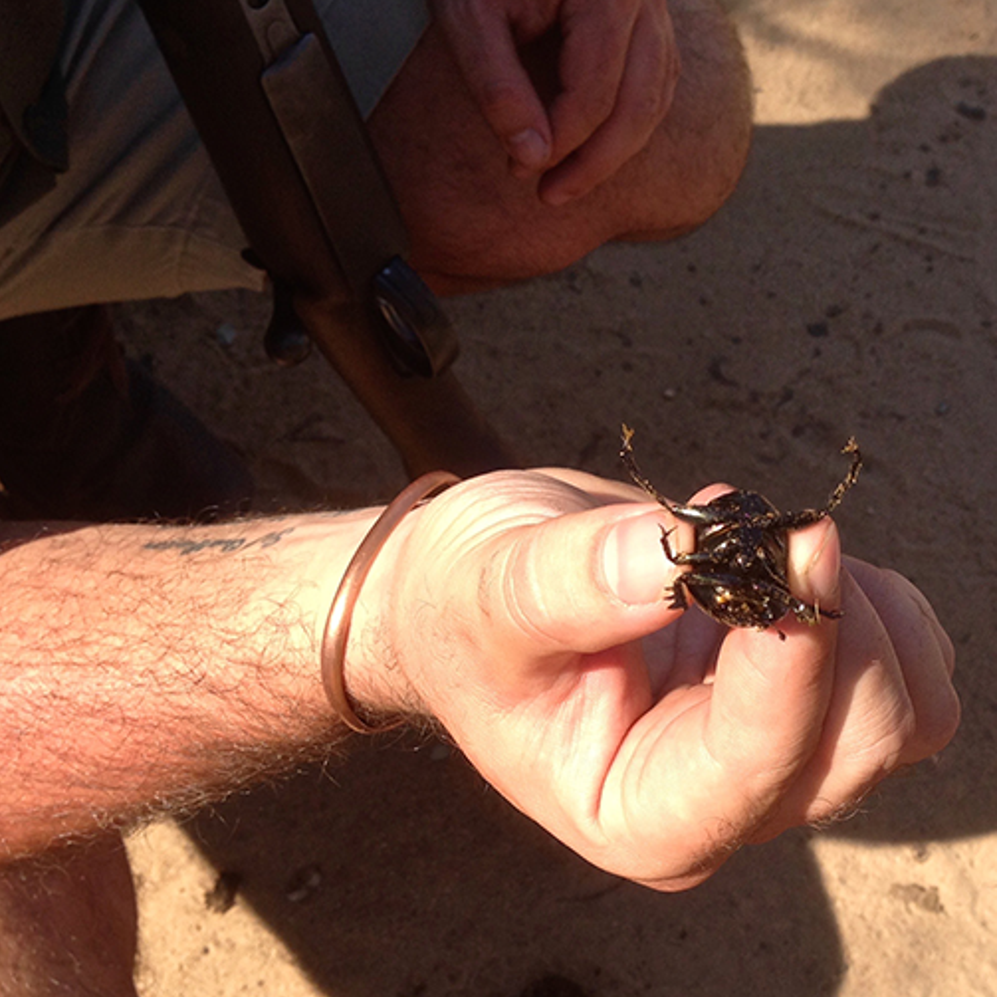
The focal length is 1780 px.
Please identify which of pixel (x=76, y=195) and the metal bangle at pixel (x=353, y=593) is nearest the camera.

metal bangle at pixel (x=353, y=593)

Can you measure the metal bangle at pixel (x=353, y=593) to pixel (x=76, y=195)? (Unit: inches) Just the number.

9.2

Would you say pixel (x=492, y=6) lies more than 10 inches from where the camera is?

yes

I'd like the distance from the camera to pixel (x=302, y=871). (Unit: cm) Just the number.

65.6

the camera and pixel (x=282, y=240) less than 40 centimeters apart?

no

